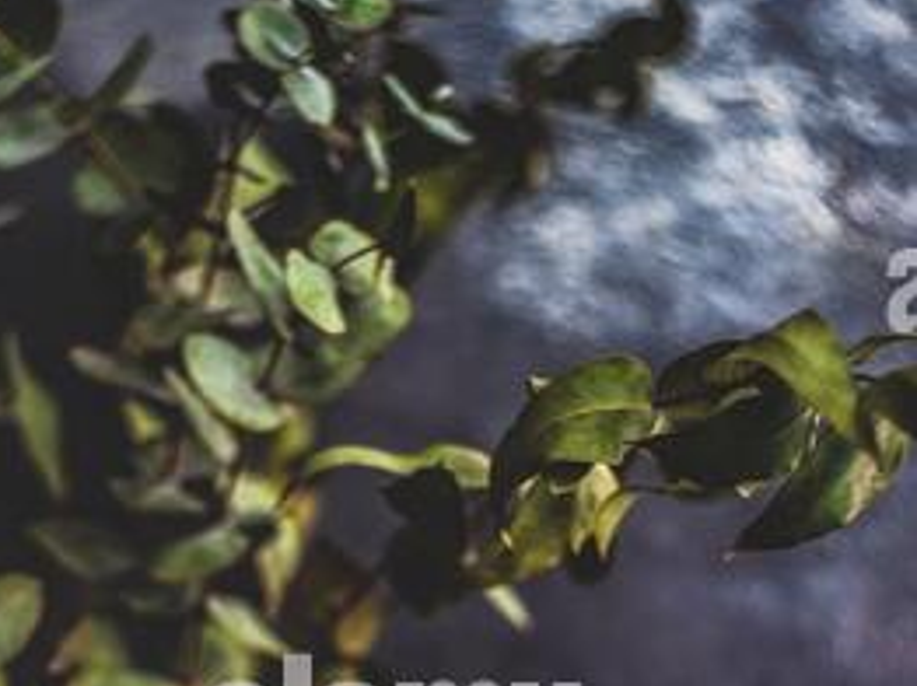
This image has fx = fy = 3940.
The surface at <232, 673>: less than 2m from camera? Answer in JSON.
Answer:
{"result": true}
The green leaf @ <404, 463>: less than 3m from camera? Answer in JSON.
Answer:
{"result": true}
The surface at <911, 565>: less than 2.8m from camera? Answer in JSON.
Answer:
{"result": true}
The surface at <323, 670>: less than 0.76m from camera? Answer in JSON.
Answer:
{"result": false}
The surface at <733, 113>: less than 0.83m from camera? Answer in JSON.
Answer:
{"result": false}
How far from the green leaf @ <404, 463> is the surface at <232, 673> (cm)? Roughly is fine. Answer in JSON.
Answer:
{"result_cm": 8}
